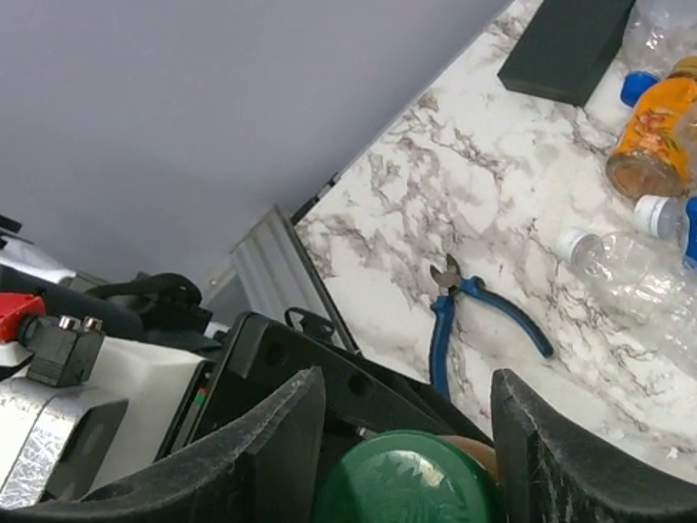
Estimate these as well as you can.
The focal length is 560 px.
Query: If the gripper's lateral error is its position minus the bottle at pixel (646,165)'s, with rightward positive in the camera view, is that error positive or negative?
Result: negative
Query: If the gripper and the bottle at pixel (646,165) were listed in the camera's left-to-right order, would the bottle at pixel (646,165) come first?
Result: no
